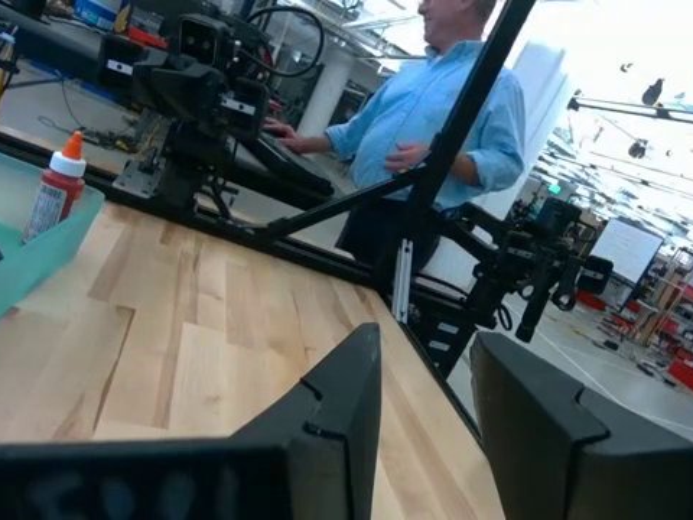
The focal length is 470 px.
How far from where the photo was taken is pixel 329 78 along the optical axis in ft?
12.027

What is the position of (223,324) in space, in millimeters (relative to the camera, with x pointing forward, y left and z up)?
(404, 103, -54)

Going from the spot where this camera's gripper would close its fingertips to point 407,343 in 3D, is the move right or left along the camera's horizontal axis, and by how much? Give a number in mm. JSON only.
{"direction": "right", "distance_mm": 52}

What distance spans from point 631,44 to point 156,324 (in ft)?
12.480

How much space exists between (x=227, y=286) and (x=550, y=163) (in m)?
3.937

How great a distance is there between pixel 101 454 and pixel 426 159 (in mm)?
698

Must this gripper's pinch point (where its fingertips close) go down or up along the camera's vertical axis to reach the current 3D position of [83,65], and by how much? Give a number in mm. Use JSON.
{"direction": "up", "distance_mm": 391}

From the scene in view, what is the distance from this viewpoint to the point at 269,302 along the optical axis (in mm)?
469

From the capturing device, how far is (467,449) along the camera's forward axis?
0.401 metres

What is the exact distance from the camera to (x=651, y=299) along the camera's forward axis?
3.297 m

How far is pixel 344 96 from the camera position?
3.679 m

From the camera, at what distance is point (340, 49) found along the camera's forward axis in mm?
3647

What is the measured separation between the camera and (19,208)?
45.5cm

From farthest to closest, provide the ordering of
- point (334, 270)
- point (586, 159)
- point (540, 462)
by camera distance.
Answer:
1. point (586, 159)
2. point (334, 270)
3. point (540, 462)

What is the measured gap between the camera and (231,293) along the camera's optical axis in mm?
451

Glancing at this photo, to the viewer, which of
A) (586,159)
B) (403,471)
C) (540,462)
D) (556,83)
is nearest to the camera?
(540,462)

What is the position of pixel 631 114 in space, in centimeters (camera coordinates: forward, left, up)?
(332.4, -214.8, 109.5)

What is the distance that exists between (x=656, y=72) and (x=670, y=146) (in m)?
0.562

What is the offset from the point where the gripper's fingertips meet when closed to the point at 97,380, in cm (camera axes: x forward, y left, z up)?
(19.0, 17.1, -5.4)

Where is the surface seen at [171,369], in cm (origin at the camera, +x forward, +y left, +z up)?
(33.3, 12.0, -7.5)

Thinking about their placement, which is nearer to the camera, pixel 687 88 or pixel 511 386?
pixel 511 386

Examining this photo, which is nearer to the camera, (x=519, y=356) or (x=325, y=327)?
(x=519, y=356)

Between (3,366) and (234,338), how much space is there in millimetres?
154

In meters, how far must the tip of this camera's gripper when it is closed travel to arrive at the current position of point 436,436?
0.326

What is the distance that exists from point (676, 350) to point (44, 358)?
389.6 centimetres

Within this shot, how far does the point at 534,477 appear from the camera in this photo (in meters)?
0.068

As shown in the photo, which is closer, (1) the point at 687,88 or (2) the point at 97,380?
(2) the point at 97,380
